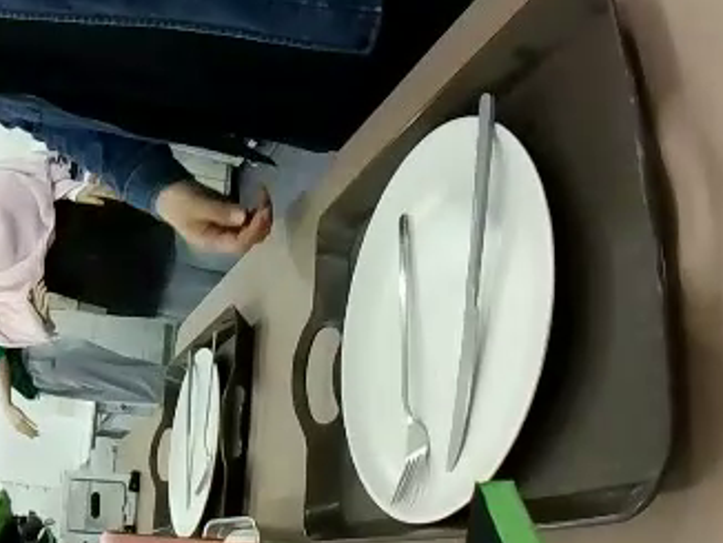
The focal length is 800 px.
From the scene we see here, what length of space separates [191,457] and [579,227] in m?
0.761

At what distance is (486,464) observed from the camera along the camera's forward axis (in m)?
0.438

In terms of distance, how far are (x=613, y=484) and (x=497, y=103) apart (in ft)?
0.876

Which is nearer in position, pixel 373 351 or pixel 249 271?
pixel 373 351

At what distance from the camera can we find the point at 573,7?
44.6 cm

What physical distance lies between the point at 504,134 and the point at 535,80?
4.3 centimetres

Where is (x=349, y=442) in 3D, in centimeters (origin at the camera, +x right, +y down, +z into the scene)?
(-0.8, 12.7, 59.5)

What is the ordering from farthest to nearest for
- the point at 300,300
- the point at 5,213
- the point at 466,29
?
the point at 5,213 → the point at 300,300 → the point at 466,29

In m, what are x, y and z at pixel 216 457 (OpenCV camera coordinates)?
(-0.167, 0.218, 0.913)

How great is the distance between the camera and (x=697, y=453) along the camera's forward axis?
1.067 feet

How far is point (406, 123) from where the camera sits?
0.646m

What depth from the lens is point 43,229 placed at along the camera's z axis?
2.131 m

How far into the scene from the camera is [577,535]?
0.382m

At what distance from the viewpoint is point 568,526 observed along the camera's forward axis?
14.32 inches

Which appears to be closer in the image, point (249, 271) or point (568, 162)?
point (568, 162)

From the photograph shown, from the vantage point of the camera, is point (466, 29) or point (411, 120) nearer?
point (466, 29)

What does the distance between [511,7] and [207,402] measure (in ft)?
2.145

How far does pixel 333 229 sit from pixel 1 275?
5.488 feet

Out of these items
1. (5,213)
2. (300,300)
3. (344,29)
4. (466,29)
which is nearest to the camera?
(466,29)

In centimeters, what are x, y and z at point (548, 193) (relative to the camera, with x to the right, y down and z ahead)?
(10.8, -4.5, 45.5)

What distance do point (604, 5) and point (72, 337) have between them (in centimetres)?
330.9

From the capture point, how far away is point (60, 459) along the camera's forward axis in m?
4.164

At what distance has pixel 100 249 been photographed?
2297 mm
